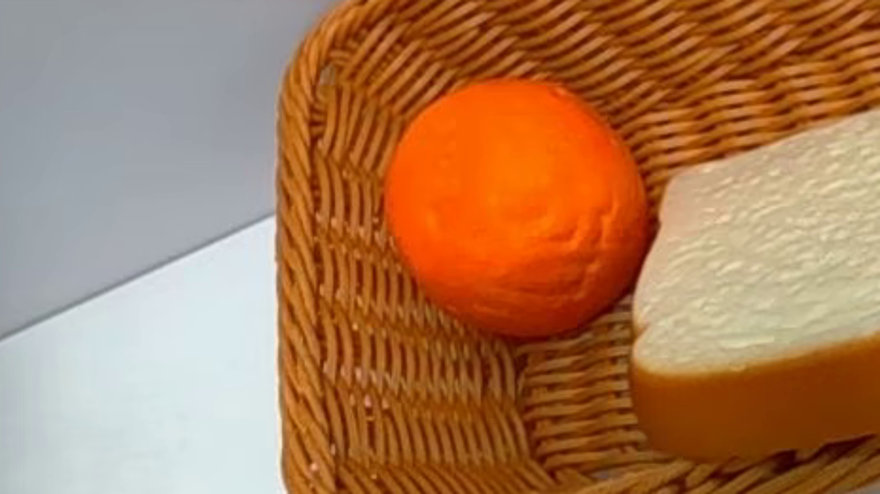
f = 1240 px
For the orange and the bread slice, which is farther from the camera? orange
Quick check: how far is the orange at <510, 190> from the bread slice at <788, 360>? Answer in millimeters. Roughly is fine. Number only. 111
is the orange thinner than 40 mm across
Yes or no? No
